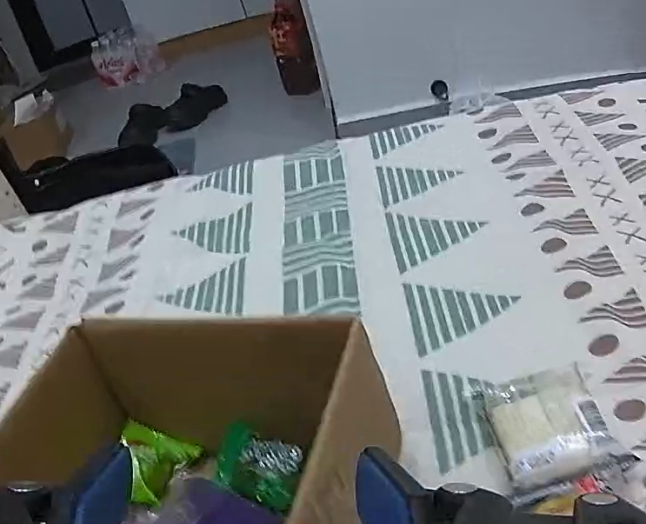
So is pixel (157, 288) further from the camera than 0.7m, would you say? nope
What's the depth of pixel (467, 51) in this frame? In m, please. 1.516m
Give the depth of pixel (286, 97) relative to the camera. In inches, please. 78.6in
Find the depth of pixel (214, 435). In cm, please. 33.1cm
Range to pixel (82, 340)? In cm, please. 32.1cm
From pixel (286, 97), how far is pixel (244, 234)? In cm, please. 152.8cm
